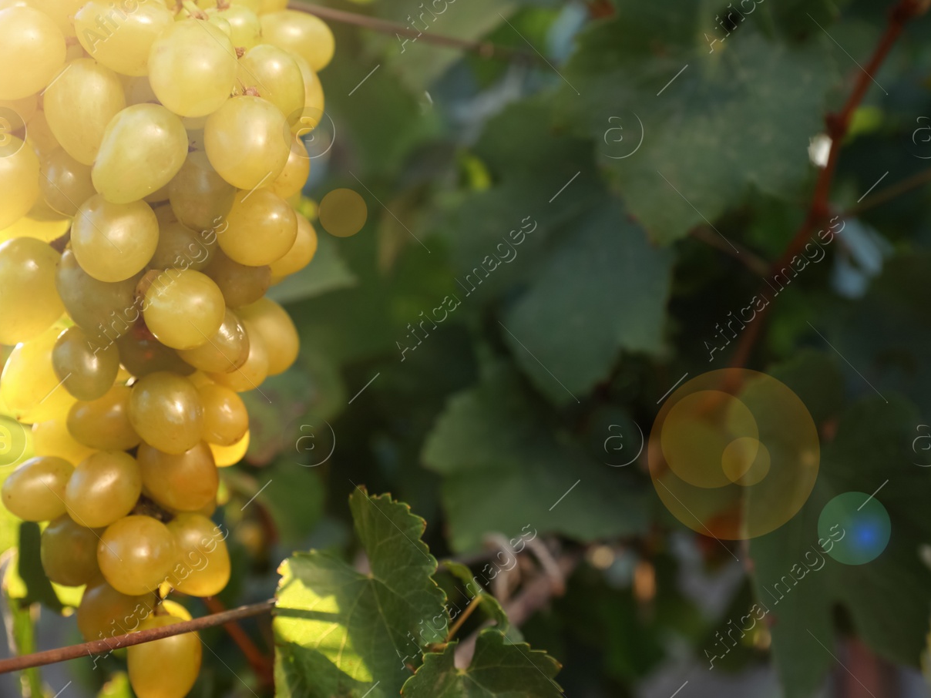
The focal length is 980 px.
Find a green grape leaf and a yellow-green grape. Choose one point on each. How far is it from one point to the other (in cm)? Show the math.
Green grape leaf: at (693, 103), depth ~ 32.6 cm
Yellow-green grape: at (82, 106), depth ~ 20.4 cm
Gap across the image ~ 15.7 cm
Depth gap = 32.6 - 20.4 = 12.2 cm
Distance = sqrt(gap across the image**2 + depth gap**2) = sqrt(15.7**2 + 12.2**2) = 19.9 cm
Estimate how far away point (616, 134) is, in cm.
32.4
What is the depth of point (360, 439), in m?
0.443
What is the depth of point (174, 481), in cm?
21.8
